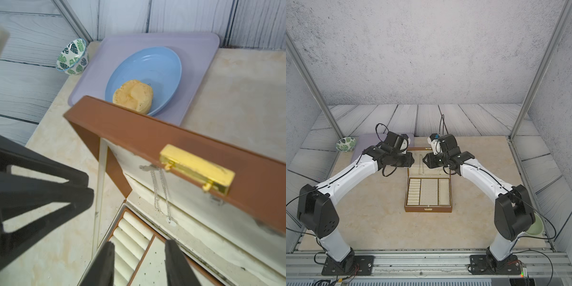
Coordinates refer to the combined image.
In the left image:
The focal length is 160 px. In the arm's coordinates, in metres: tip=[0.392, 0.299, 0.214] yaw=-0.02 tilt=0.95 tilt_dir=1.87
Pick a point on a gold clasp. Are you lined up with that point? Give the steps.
Gold clasp: pixel (197, 168)
Spot straight below the gripper: (180, 236)
Offset right in the image ≈ 0.038 m
Offset up in the image ≈ 0.030 m
Image right, in the arm's axes = (cos(yaw), sin(yaw)) = (cos(-0.02), sin(-0.02)) = (1.000, -0.020)
Image up, in the arm's axes = (-sin(yaw), cos(yaw)) = (0.020, 1.000)
Move = offset right × image right + offset up × image up = 0.038 × (1.000, -0.020) + 0.030 × (0.020, 1.000) = (0.039, 0.029) m
Goal = tip + move = (0.392, 0.299) + (0.039, 0.029) = (0.431, 0.328) m
Distance to move = √(0.039² + 0.029²) = 0.049 m
Lined up (within 0.02 m)? 0.049 ≥ 0.02, so no
